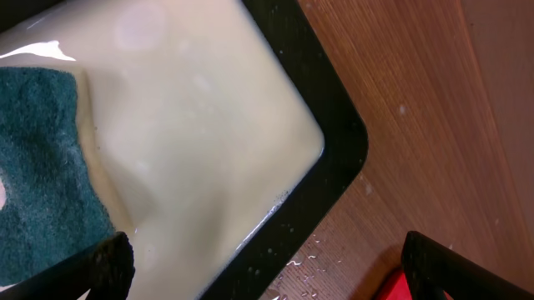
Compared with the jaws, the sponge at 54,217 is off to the left.
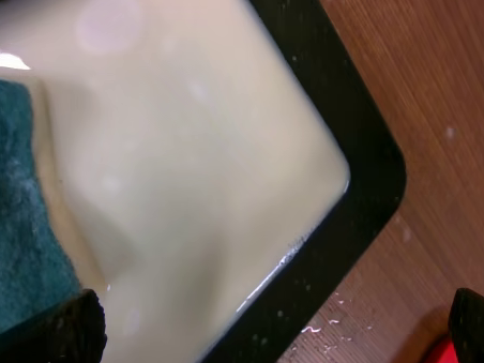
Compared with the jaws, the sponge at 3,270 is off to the left.
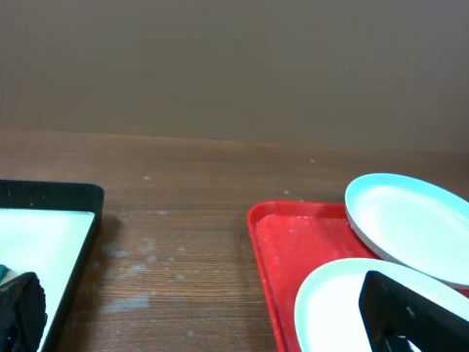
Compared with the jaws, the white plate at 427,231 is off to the right.
